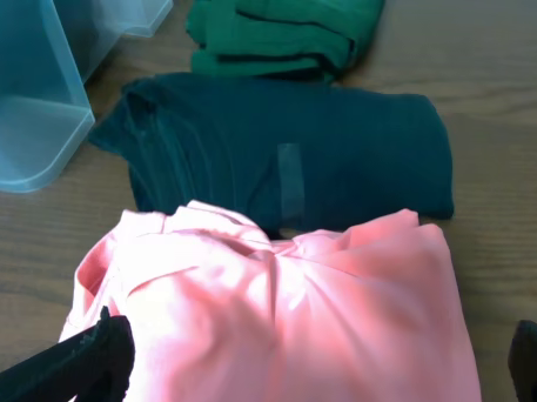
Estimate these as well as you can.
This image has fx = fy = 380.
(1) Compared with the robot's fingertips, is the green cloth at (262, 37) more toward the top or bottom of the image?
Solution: The green cloth at (262, 37) is nearer the top of the image than the robot's fingertips.
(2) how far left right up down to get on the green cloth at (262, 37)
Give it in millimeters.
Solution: In its own frame, the gripper should go toward the green cloth at (262, 37) by 44 mm left and 71 mm up.
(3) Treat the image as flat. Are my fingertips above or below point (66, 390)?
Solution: The fingertips appear above point (66, 390) in the image.
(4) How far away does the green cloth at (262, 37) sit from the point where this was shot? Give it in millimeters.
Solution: The range from the camera to the green cloth at (262, 37) is 277 mm.
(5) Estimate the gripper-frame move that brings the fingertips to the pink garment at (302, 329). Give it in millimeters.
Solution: In the end effector's own frame, reaching the pink garment at (302, 329) takes a move of 8 mm left, 45 mm down and 58 mm forward.
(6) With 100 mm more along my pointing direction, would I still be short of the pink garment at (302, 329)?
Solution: Nope.
